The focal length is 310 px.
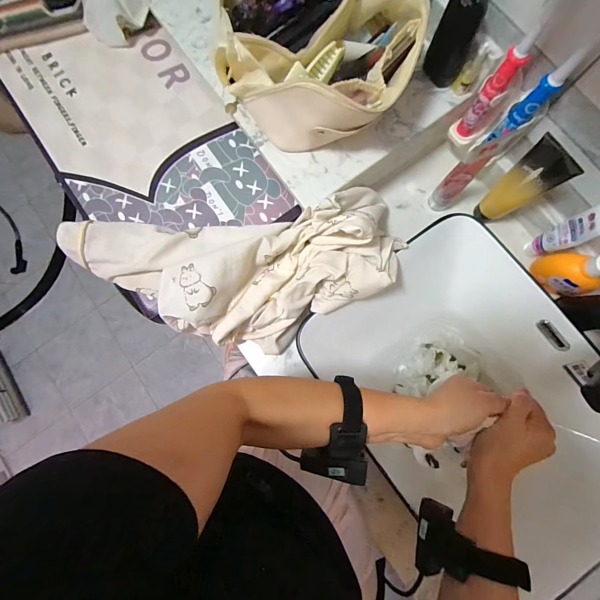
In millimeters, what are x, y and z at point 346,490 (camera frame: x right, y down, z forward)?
(56, 232, 379)

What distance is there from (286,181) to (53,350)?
3.726 ft

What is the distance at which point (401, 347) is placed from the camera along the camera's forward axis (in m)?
0.517

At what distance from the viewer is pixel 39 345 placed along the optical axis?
3.567 feet

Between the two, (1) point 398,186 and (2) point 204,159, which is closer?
(2) point 204,159

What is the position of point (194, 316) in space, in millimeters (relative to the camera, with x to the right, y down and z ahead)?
(-136, 21, 403)

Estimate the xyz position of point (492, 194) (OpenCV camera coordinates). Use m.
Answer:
(0.282, -0.154, 0.456)

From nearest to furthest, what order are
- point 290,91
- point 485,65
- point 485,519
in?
point 485,519, point 290,91, point 485,65

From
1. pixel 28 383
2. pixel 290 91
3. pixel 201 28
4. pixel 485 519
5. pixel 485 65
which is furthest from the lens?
pixel 28 383

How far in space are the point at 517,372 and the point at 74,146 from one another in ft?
2.458

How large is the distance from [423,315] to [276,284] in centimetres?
25.0

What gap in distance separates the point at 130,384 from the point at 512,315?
1.161 m

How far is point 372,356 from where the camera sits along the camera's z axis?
0.507 metres

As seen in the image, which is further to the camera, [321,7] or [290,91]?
[321,7]

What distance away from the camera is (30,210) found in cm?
114.6

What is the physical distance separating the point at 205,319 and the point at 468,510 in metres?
0.369

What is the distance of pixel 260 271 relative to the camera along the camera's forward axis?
1.501 ft

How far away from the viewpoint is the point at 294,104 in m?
0.361

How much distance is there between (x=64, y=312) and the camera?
3.710 feet

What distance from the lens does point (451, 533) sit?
0.325 m

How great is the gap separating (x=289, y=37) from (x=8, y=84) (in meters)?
0.415

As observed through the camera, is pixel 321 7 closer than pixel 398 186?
Yes

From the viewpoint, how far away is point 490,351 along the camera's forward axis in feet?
1.674
